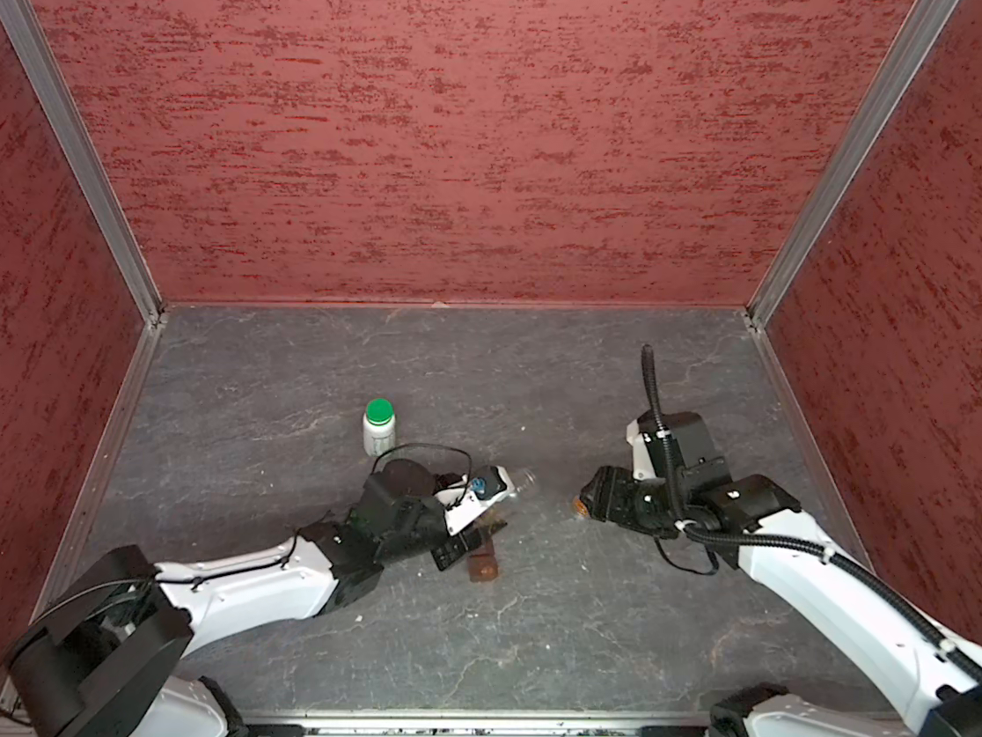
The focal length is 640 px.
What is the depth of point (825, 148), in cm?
101.1
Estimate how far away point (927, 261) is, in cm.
86.3
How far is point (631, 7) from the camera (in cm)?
83.5
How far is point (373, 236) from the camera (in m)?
1.138
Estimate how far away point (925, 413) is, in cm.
86.3
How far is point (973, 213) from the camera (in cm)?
78.8
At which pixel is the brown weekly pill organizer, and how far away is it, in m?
(482, 563), 0.901 m
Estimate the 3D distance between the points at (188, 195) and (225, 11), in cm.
32.4
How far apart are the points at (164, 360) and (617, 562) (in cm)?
85.0
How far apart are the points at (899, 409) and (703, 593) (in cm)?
38.7
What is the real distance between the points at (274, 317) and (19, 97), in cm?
51.9
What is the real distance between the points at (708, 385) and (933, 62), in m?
0.549
